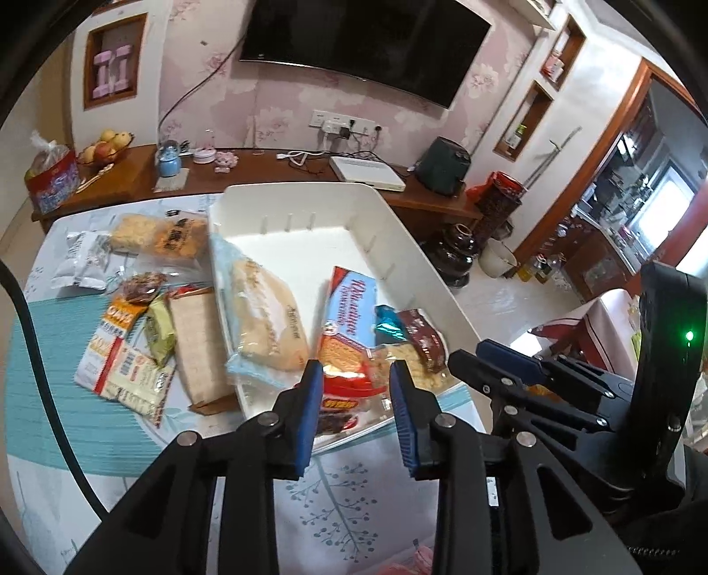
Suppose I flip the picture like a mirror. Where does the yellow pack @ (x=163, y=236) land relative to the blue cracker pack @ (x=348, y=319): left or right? right
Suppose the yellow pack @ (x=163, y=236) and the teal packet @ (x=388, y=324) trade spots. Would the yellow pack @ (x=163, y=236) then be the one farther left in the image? no
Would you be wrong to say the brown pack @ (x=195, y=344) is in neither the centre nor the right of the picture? no
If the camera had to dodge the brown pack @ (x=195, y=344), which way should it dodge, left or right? right
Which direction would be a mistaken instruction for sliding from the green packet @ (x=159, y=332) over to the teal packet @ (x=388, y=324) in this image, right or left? left
